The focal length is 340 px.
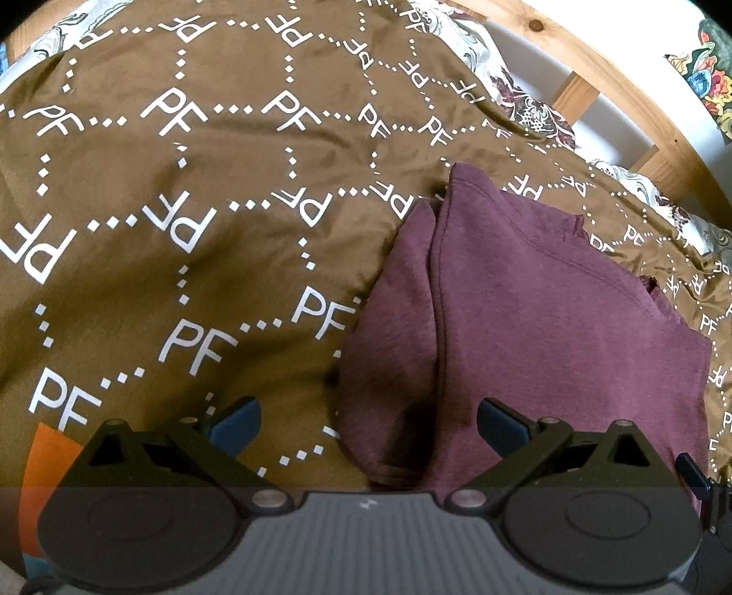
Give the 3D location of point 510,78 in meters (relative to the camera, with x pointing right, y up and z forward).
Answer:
(0.184, 0.312, 0.333)

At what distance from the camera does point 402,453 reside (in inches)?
6.21

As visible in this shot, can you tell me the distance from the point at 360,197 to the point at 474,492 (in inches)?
7.53

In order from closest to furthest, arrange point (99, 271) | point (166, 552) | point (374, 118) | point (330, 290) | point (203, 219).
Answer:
point (166, 552)
point (99, 271)
point (203, 219)
point (330, 290)
point (374, 118)

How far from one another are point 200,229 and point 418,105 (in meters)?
0.23

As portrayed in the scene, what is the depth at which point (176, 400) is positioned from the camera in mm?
137

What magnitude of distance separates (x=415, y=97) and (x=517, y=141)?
0.378ft

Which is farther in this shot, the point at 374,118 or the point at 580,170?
the point at 580,170

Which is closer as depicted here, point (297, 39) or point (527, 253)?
point (297, 39)

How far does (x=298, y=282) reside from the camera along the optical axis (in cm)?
18.9

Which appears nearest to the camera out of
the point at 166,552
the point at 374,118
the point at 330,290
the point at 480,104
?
the point at 166,552

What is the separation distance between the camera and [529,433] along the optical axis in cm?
9.6

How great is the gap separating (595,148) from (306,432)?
57.6 cm

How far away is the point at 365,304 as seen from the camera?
20.6cm

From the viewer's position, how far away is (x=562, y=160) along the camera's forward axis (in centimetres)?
31.4

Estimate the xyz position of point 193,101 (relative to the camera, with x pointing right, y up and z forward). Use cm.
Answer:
(-9.8, 12.1, 14.2)

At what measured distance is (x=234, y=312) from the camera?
0.16 meters

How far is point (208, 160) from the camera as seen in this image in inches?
5.89

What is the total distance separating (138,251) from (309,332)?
99mm

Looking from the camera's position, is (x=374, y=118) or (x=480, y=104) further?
(x=480, y=104)

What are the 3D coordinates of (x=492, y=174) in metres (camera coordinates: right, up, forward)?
(0.110, 0.128, 0.268)

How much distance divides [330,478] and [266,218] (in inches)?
5.52

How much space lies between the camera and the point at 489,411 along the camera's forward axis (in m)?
0.13
